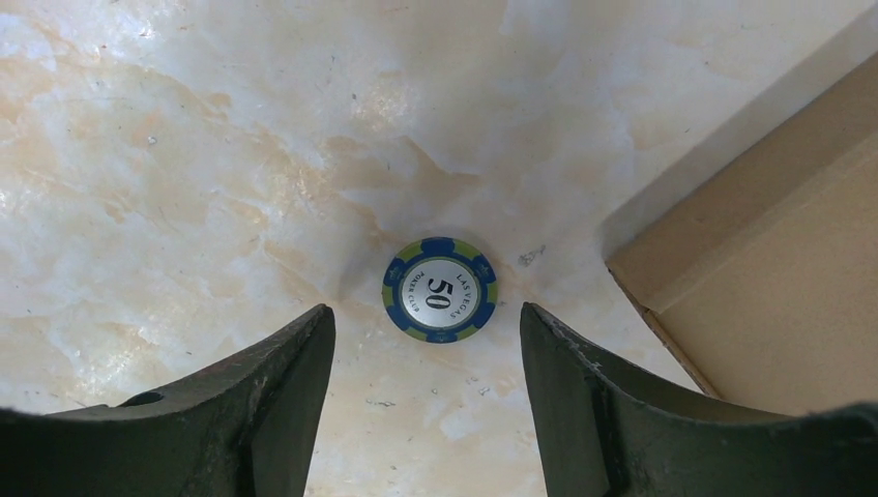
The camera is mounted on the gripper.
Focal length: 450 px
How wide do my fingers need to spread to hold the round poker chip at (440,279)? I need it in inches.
1.6 inches.

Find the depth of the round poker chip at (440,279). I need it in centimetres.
15.5 centimetres.

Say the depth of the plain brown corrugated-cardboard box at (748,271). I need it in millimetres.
154 millimetres.

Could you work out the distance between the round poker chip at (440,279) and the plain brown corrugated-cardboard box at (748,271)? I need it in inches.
4.2 inches.

